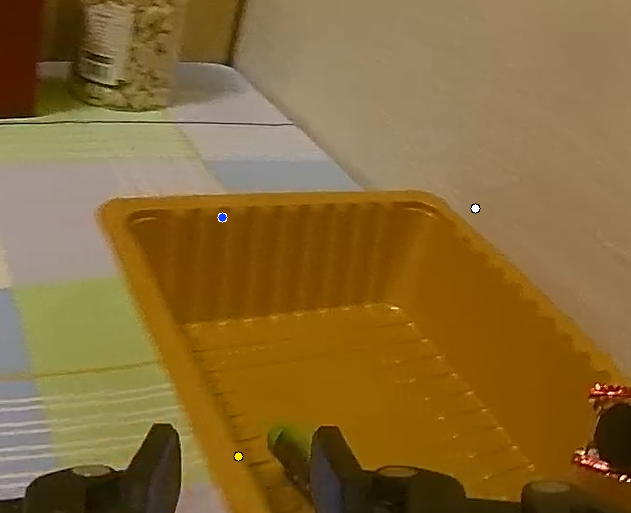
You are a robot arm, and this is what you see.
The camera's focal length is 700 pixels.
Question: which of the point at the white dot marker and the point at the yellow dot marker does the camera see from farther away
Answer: the point at the white dot marker

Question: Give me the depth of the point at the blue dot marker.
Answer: 0.359 m

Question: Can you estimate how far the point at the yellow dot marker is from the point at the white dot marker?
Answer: 0.305 m

